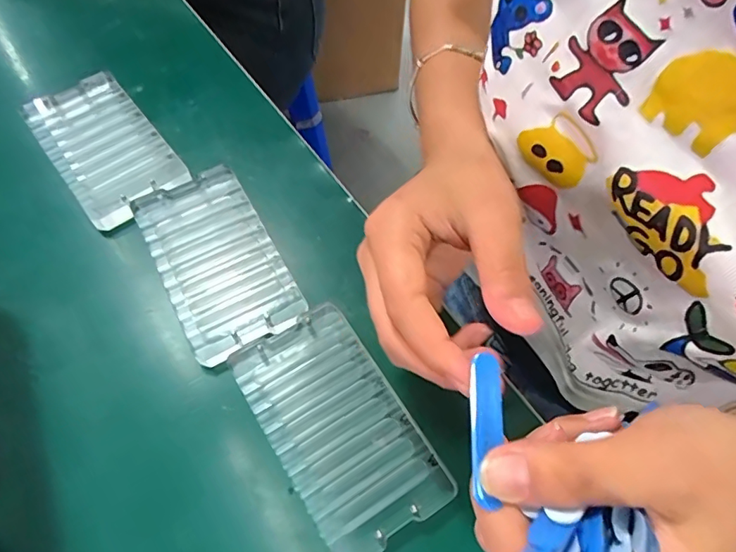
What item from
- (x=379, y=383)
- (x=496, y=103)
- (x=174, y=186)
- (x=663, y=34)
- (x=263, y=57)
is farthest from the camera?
(x=263, y=57)

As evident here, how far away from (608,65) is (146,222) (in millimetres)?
269

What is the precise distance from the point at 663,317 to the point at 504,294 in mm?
82

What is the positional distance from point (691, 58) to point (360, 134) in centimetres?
136.8

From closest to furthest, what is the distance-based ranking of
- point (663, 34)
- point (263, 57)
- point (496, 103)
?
1. point (663, 34)
2. point (496, 103)
3. point (263, 57)

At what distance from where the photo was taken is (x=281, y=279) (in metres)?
0.298

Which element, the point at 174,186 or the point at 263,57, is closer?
the point at 174,186

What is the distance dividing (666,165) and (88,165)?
1.098 ft

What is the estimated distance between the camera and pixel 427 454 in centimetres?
25.1

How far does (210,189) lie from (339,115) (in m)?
1.279

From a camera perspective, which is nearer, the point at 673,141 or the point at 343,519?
the point at 673,141

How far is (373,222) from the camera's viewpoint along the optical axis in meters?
0.209

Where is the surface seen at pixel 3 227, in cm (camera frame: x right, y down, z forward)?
(-23.3, -3.1, 32.3)

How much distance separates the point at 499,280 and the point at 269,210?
185 millimetres

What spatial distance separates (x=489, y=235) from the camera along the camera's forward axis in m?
0.200

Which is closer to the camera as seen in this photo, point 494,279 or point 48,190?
point 494,279

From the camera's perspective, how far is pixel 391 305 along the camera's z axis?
0.192 m

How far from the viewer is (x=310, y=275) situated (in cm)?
30.5

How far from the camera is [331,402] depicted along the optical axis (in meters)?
0.262

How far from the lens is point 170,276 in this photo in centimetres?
29.5

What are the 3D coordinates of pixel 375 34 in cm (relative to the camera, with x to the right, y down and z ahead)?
(2.3, -71.6, 149.2)

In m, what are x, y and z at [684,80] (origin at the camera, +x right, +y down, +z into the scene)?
(0.109, -0.067, 0.173)

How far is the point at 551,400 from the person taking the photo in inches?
13.82
